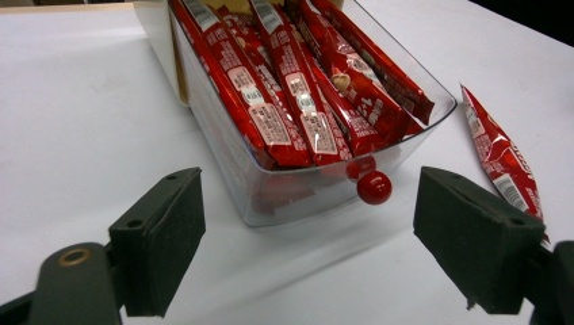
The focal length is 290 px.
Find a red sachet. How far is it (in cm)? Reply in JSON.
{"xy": [321, 132], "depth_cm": 14.5}
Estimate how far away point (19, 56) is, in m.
0.250
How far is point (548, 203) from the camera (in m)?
0.196
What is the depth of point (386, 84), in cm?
17.6
